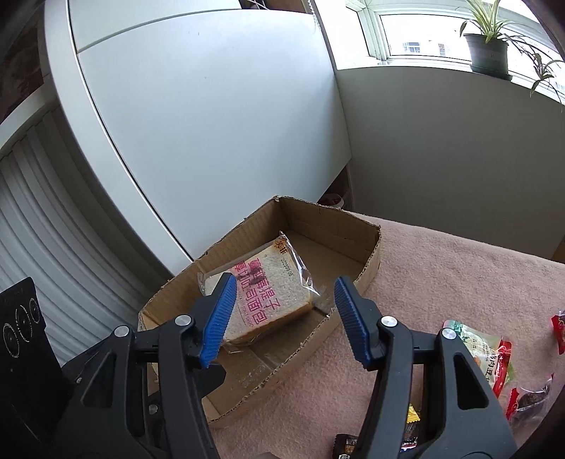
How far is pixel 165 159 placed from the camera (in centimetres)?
25.4

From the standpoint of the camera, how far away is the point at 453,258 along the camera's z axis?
20.4cm

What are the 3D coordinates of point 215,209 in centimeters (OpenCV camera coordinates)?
(-11.0, -2.2, 34.2)

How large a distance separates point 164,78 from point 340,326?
37.7cm

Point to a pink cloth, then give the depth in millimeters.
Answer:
[441, 282], 191 millimeters

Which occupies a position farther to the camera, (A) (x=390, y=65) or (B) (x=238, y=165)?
(A) (x=390, y=65)

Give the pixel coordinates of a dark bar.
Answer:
[346,447]

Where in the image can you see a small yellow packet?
(411, 418)

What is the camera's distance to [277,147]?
0.427 metres

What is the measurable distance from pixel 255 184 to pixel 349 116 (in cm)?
43.8

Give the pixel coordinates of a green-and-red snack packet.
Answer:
(484, 349)

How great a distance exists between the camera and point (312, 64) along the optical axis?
1.481 feet

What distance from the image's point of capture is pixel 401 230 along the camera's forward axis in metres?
0.266

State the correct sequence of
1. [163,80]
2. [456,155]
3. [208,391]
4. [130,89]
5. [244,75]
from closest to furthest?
1. [208,391]
2. [130,89]
3. [163,80]
4. [244,75]
5. [456,155]

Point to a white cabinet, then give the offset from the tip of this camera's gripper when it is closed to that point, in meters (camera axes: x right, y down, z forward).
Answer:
[212, 123], offset (-0.111, -0.190, 0.170)

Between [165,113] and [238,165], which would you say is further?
[238,165]

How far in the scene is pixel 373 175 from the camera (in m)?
0.709

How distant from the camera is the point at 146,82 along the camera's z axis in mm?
197

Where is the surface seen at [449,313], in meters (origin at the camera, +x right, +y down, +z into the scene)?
(0.173, 0.095, 0.162)

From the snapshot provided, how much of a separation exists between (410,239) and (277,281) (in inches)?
7.10

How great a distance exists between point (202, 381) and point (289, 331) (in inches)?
5.28

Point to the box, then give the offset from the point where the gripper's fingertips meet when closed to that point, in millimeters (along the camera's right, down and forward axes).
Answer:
(367,268), offset (73, 4, 50)

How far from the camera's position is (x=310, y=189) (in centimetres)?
54.9
